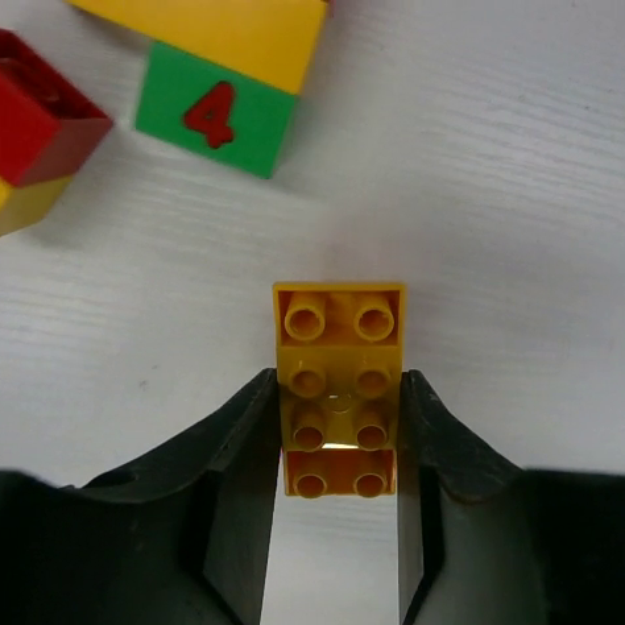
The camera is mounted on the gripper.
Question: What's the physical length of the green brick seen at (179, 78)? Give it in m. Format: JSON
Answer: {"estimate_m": 0.030}

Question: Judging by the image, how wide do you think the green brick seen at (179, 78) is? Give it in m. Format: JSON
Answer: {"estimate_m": 0.018}

